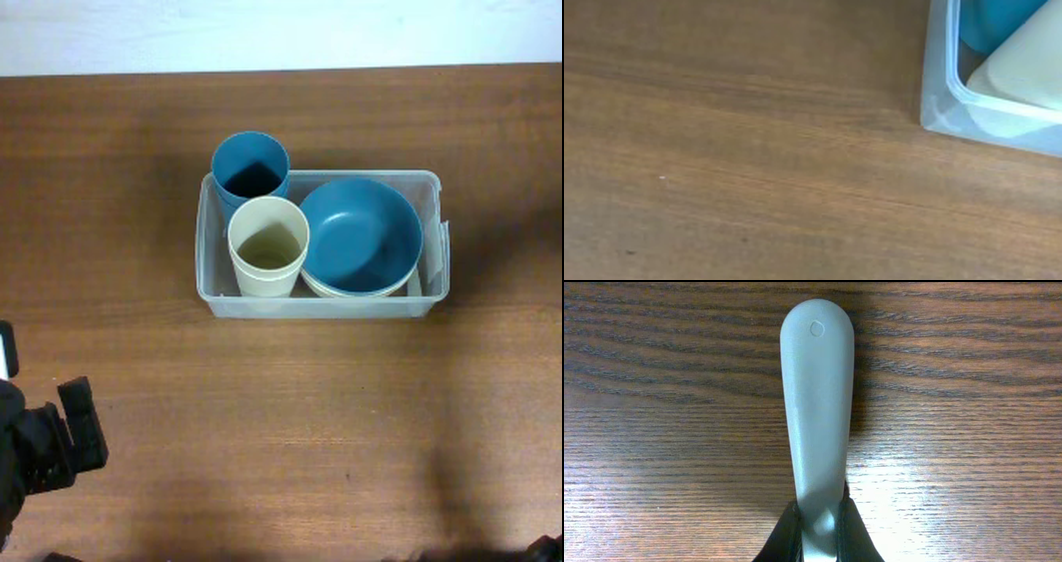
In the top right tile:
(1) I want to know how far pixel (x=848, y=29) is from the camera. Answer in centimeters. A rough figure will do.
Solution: About 48 centimeters
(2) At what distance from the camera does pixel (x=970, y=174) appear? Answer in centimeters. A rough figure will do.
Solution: About 45 centimeters
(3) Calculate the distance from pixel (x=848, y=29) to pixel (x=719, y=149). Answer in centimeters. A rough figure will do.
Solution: About 16 centimeters
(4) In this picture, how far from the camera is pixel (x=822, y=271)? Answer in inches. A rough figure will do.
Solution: About 16 inches
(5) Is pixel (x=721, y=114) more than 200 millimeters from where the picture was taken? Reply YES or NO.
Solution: YES
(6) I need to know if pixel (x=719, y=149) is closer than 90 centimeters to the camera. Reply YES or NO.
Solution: YES
